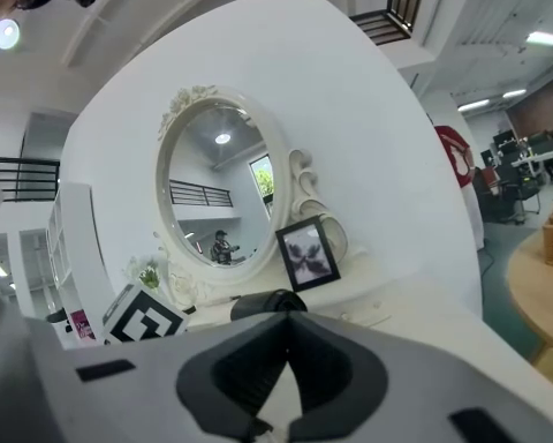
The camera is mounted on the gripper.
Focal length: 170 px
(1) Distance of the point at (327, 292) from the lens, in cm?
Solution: The camera is 31.8cm from the point at (327, 292).
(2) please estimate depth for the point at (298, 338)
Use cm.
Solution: Estimated at 8.6cm.
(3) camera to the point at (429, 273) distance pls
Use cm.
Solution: Looks like 34.2cm.
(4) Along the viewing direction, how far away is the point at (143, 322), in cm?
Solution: The depth is 12.5cm.
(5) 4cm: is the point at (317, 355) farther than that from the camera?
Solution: Yes
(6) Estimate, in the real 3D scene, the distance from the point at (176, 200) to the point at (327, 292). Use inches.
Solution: Estimated: 23.8in.
